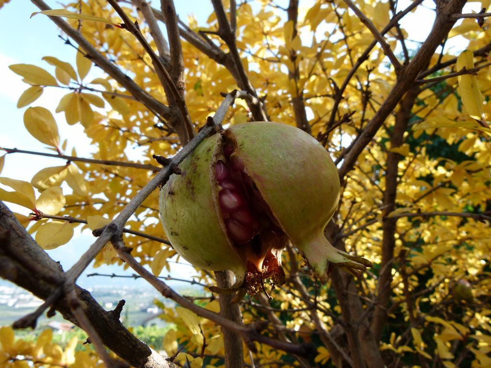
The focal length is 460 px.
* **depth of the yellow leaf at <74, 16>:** 203 millimeters
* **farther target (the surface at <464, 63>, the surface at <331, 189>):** the surface at <464, 63>
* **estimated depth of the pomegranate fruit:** 220 millimeters
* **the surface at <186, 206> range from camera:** 205 millimeters
